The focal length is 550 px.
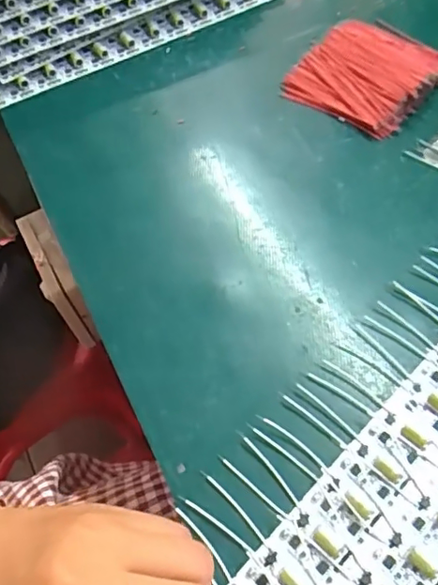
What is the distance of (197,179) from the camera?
14.32 inches

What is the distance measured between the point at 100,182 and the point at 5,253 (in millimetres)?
368

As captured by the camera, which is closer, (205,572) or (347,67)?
(205,572)

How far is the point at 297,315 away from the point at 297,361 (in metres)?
0.029

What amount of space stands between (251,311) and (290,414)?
0.065 metres

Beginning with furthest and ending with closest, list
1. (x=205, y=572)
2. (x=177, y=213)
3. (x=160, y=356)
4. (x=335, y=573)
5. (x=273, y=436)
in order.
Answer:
(x=177, y=213) > (x=160, y=356) > (x=273, y=436) > (x=335, y=573) > (x=205, y=572)

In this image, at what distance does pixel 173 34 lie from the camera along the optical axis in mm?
455

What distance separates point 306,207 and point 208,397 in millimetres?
145

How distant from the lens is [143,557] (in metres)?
0.198

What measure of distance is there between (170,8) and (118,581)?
423 millimetres

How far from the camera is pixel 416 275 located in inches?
12.68

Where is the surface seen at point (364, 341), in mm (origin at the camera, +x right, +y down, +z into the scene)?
(80, 27, 303)

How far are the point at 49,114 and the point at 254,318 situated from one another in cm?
23.0

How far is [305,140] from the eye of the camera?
38.7 centimetres

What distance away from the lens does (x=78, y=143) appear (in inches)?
15.49

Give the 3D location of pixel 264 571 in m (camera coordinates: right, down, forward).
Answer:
(0.020, 0.124, 0.241)

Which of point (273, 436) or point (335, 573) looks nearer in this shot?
point (335, 573)

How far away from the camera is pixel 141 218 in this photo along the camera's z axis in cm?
35.2

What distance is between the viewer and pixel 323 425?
27.7 centimetres

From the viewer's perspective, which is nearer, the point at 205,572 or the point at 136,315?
the point at 205,572

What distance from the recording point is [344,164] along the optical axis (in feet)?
1.220

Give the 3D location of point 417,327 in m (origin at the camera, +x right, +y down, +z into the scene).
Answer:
(0.110, 0.019, 0.306)

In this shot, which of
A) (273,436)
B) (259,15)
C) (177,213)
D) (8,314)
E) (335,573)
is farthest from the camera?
(8,314)
